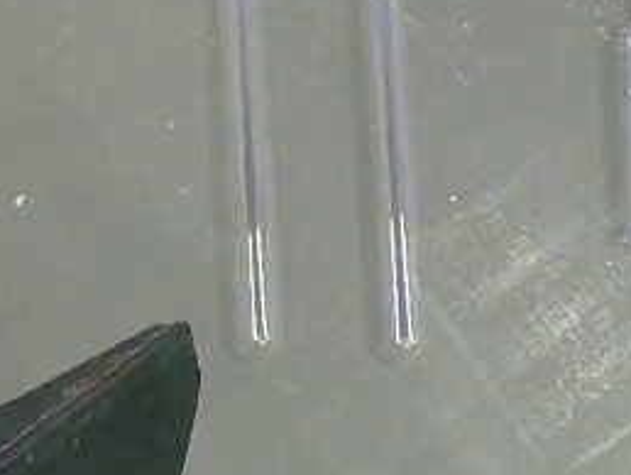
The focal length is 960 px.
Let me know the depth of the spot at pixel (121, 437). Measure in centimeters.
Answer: 12.4 centimeters
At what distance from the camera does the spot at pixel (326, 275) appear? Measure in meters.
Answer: 0.386 meters
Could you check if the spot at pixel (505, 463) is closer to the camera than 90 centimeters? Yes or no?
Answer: yes
